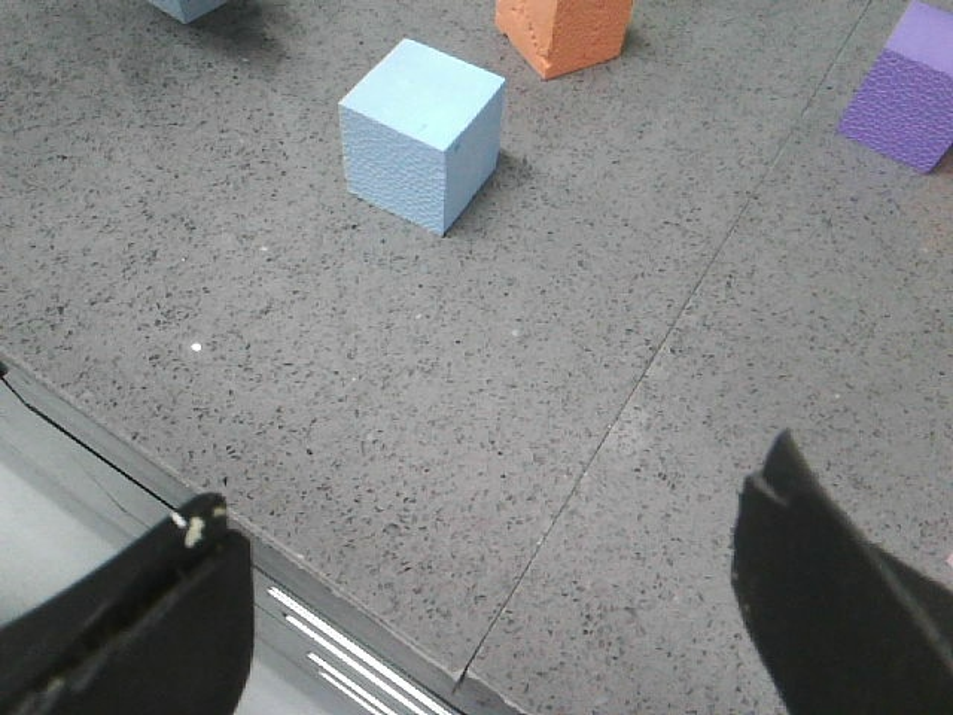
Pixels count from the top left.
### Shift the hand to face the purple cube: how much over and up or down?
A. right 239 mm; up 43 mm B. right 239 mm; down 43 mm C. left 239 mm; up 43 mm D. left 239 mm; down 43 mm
A

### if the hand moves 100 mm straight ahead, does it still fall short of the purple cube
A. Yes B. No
A

